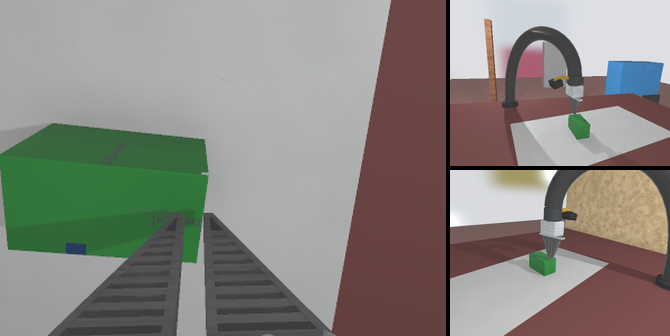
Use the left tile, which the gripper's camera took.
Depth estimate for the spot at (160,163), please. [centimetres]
15.1 centimetres.

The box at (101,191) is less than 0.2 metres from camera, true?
Yes.

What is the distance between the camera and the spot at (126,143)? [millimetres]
170 millimetres.

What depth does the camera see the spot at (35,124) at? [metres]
0.183 metres.

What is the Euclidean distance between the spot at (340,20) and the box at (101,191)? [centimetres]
16.5 centimetres.

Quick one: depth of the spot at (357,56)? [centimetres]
18.5 centimetres.

